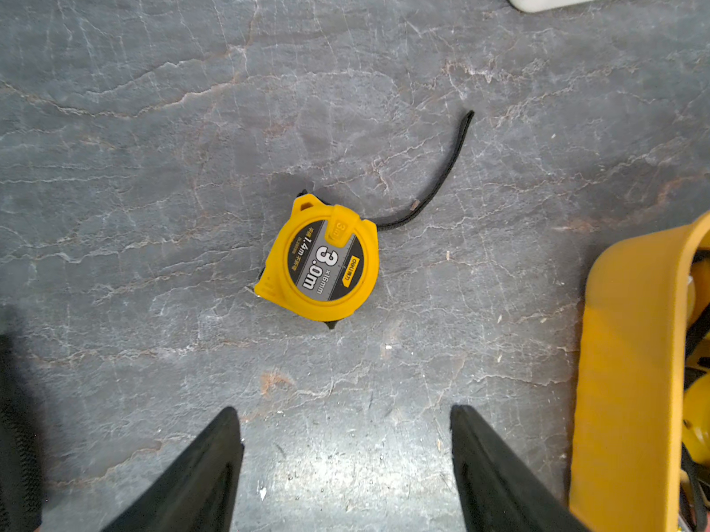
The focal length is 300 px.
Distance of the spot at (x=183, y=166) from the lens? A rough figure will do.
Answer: Roughly 18 centimeters from the viewpoint.
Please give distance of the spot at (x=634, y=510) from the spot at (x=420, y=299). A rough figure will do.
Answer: About 14 centimeters, straight-line.
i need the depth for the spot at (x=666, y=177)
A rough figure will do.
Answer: Roughly 24 centimeters from the viewpoint.
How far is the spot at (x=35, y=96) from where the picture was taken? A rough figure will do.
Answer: It's 16 centimeters away.
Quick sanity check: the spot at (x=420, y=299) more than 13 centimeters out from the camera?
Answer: Yes
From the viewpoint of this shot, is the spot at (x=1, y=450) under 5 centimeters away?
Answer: No
